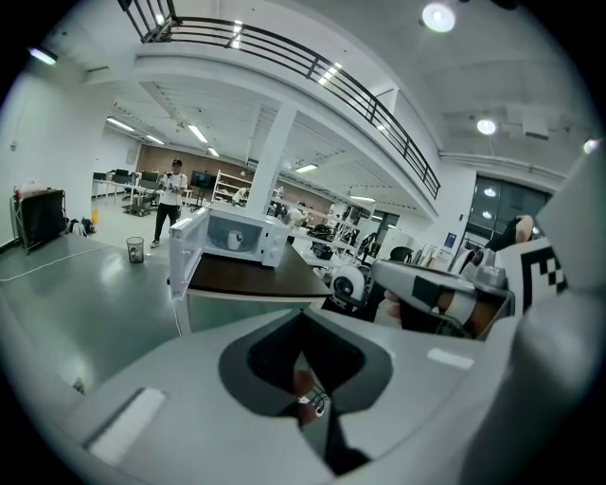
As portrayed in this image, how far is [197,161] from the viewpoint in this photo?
13.971 ft

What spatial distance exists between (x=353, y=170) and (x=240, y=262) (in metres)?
3.77

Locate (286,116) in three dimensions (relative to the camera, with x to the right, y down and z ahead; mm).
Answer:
(-162, -1509, 1379)

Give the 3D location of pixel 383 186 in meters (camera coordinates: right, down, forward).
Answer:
(2.369, -1.634, 3.603)

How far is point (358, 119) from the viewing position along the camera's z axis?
159.7 centimetres

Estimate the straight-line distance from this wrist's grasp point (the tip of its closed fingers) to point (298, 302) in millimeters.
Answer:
667

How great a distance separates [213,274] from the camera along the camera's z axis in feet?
1.79

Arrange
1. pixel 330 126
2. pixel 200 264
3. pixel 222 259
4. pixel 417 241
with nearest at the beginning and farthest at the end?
pixel 200 264 < pixel 222 259 < pixel 330 126 < pixel 417 241

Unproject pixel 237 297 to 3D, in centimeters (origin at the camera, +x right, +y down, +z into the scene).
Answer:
(-25.7, 22.4, 53.8)

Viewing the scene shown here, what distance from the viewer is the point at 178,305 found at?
0.47 m

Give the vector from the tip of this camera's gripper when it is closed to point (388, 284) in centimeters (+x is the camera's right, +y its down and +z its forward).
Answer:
(7.3, -1.5, 0.7)

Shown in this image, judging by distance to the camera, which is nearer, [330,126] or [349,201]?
[330,126]

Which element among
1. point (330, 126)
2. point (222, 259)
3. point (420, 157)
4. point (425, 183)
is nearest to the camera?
point (222, 259)

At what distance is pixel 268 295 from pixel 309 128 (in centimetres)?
272.8

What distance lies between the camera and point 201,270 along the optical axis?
1.747 ft

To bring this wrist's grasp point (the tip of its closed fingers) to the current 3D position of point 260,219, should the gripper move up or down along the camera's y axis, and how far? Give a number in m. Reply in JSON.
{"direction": "up", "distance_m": 0.180}

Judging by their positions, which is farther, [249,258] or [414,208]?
[414,208]

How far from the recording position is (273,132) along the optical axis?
140.1 cm

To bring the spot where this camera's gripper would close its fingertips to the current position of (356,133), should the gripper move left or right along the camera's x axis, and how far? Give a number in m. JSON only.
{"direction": "right", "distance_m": 0.836}

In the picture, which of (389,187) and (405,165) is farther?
(389,187)

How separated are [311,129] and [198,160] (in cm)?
465.6

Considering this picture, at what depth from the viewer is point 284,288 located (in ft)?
2.13

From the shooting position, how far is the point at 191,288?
453mm

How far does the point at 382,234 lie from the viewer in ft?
17.74

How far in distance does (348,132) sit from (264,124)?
174.2 centimetres

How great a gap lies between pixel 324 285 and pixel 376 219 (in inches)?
236.70

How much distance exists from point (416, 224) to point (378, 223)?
160.1 cm
